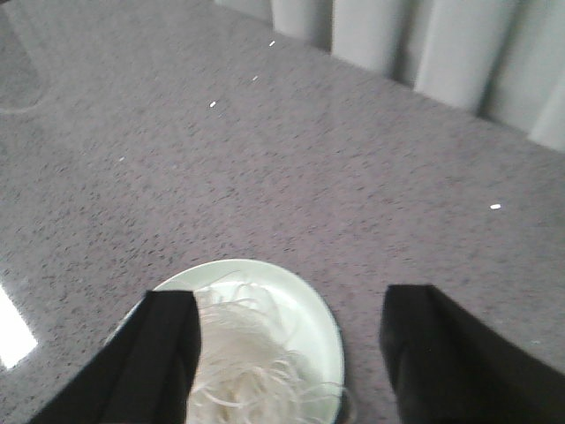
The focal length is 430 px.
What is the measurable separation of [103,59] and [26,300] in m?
0.395

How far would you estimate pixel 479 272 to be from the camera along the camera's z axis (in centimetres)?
36.6

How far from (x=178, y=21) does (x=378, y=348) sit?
59.2cm

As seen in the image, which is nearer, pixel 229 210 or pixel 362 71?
pixel 229 210

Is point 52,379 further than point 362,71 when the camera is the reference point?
No

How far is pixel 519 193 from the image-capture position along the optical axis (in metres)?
0.414

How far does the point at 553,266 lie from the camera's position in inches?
14.30

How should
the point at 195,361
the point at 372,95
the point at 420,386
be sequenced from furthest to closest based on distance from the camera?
the point at 372,95 > the point at 195,361 > the point at 420,386

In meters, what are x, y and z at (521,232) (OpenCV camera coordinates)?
(0.213, 0.027, 0.387)

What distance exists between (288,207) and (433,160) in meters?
0.159

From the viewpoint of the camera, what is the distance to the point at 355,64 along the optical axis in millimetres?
576

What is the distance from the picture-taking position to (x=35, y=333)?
37.1cm

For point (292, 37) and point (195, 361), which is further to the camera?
point (292, 37)

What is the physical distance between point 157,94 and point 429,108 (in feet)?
1.134

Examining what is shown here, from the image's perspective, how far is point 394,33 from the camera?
20.83 inches

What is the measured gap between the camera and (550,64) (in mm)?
423

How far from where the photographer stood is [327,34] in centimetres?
63.2

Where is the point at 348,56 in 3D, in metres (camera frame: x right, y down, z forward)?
(0.091, -0.192, 0.580)

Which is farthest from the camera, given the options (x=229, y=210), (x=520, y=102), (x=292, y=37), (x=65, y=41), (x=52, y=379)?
(x=65, y=41)

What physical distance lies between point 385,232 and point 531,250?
12.2 centimetres

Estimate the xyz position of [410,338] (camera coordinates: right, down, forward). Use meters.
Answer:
(0.027, 0.028, 0.089)

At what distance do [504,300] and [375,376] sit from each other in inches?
4.85

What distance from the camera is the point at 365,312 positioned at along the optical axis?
0.351 m
